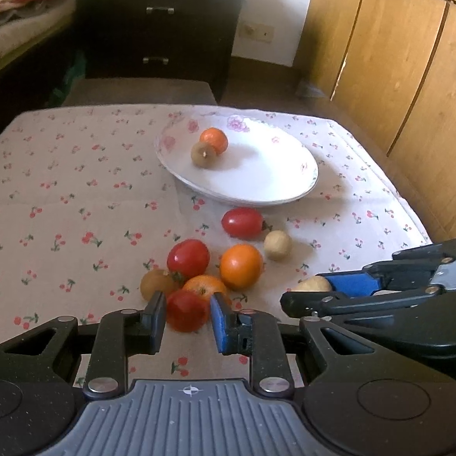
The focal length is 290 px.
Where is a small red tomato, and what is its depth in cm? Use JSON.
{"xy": [241, 222], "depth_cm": 25.3}
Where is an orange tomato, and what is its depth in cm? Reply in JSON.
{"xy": [241, 261], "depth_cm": 21.3}
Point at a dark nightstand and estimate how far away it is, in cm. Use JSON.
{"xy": [168, 25], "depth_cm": 82.5}
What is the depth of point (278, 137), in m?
0.36
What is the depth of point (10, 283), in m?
0.20
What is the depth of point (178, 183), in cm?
31.0
